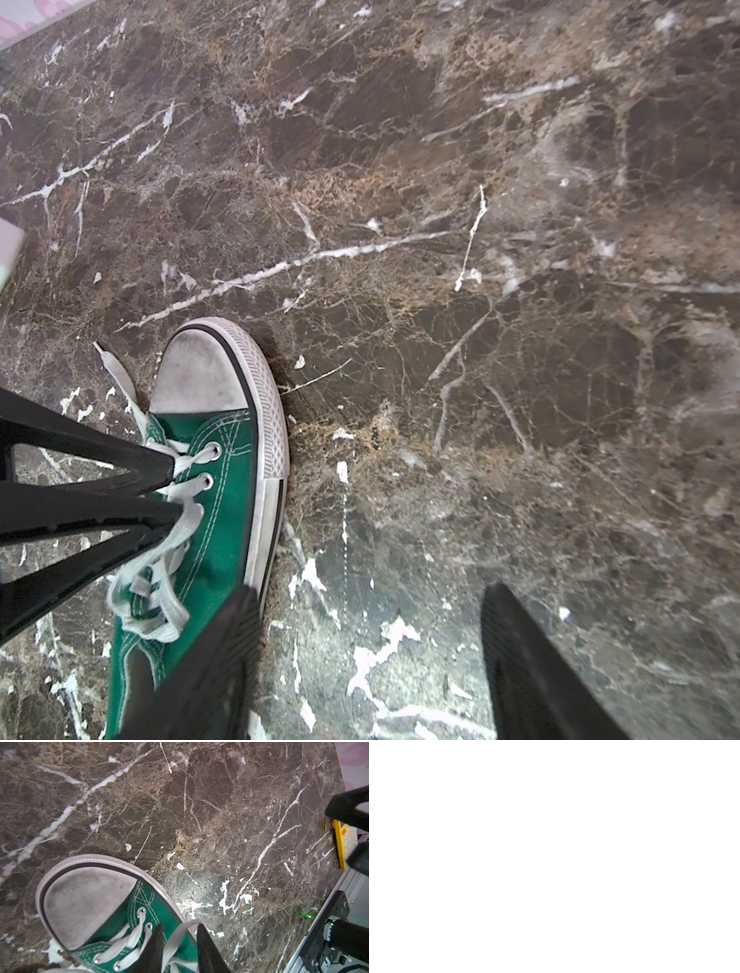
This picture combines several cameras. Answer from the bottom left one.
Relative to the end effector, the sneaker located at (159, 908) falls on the left.
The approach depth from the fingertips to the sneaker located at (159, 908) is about 3.7 cm.
